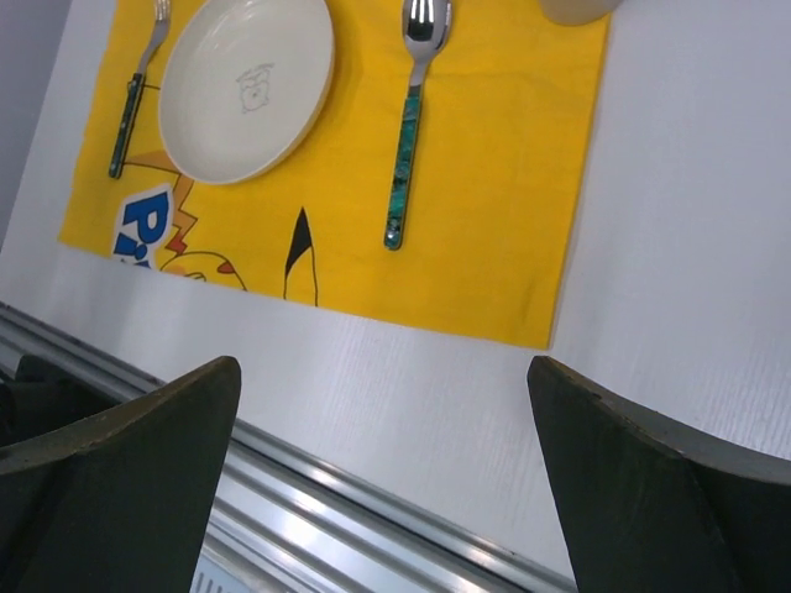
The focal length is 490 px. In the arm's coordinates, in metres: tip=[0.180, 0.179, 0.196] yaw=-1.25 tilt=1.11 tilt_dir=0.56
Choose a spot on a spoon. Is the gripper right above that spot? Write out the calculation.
Spoon: at (435, 31)
Spot straight below the gripper: (512, 380)
Gap right in the picture ≈ -0.040 m
Gap up in the picture ≈ 0.257 m
Picture right, in the arm's axes = (cos(yaw), sin(yaw)) = (cos(-1.25), sin(-1.25)) = (0.315, -0.949)
Picture up, in the arm's axes = (-sin(yaw), cos(yaw)) = (0.949, 0.315)
Move = gap right · picture right + gap up · picture up = -0.040 · (0.315, -0.949) + 0.257 · (0.949, 0.315) = (0.231, 0.119) m
New position = tip + move = (0.180, 0.179) + (0.231, 0.119) = (0.411, 0.298) m
Length of the move = √(0.231² + 0.119²) = 0.260 m
Lined up (within 0.02 m)? 0.260 ≥ 0.02, so no
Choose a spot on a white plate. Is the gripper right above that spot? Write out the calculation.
White plate: at (249, 73)
Spot straight below the gripper: (512, 380)
Gap right in the picture ≈ -0.228 m
Gap up in the picture ≈ 0.283 m
Picture right, in the arm's axes = (cos(yaw), sin(yaw)) = (cos(-1.25), sin(-1.25)) = (0.315, -0.949)
Picture up, in the arm's axes = (-sin(yaw), cos(yaw)) = (0.949, 0.315)
Move = gap right · picture right + gap up · picture up = -0.228 · (0.315, -0.949) + 0.283 · (0.949, 0.315) = (0.197, 0.306) m
New position = tip + move = (0.180, 0.179) + (0.197, 0.306) = (0.377, 0.485) m
Length of the move = √(0.197² + 0.306²) = 0.364 m
Lined up (within 0.02 m)? 0.364 ≥ 0.02, so no
